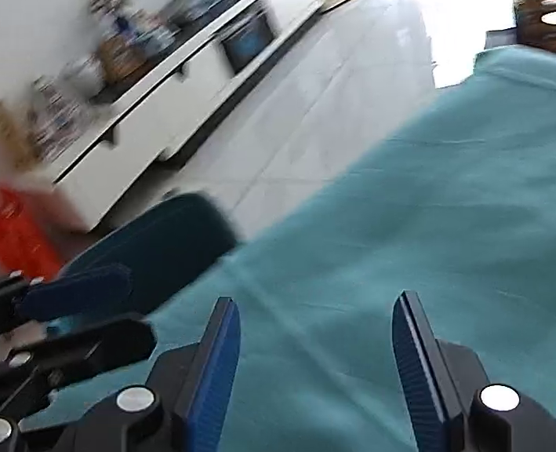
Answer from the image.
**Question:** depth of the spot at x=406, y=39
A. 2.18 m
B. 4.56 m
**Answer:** A. 2.18 m

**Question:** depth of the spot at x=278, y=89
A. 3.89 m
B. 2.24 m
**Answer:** B. 2.24 m

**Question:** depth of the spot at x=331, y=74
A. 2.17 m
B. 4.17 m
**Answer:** A. 2.17 m

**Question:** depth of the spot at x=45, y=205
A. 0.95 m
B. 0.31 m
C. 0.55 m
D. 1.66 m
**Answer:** D. 1.66 m

